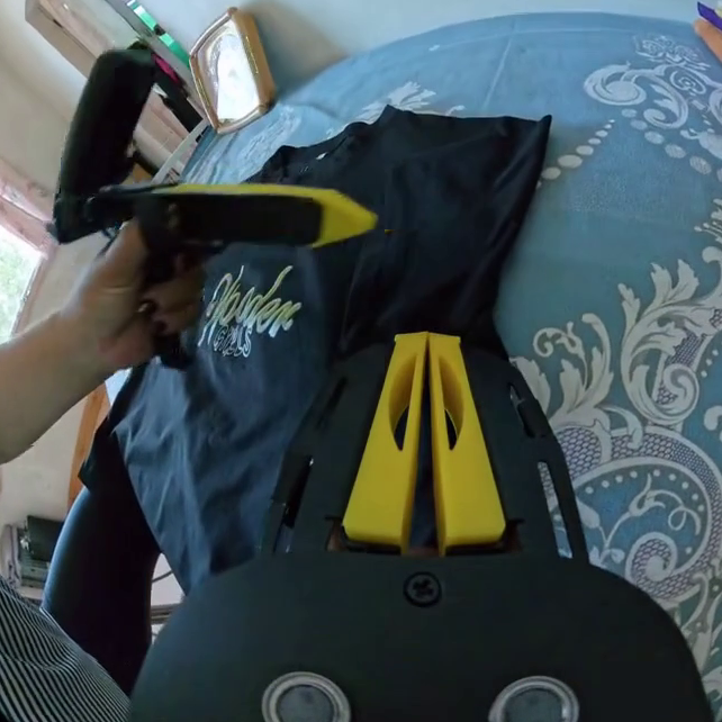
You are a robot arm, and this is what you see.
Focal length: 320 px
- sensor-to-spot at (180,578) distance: 304 millimetres
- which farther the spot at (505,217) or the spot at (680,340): The spot at (505,217)
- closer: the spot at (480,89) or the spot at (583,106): The spot at (583,106)
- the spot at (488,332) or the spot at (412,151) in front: The spot at (488,332)
